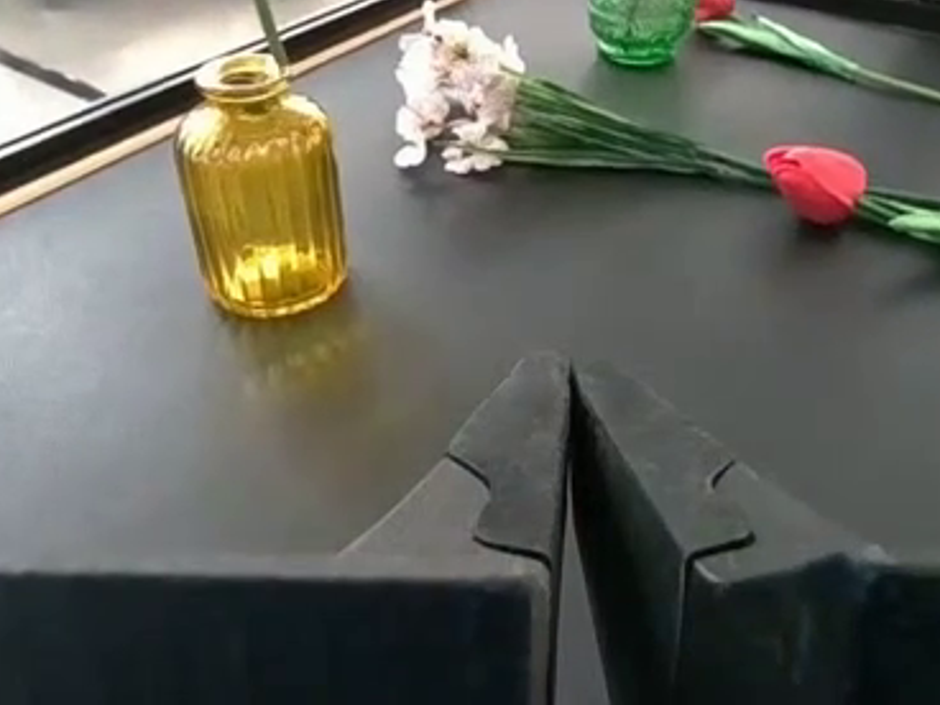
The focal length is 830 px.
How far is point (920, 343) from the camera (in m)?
0.34
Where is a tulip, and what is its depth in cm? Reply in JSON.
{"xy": [816, 172], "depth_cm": 39.3}
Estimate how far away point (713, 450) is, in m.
0.08
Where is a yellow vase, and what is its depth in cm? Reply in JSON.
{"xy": [254, 134], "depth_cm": 31.3}
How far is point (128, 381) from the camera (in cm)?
32.2
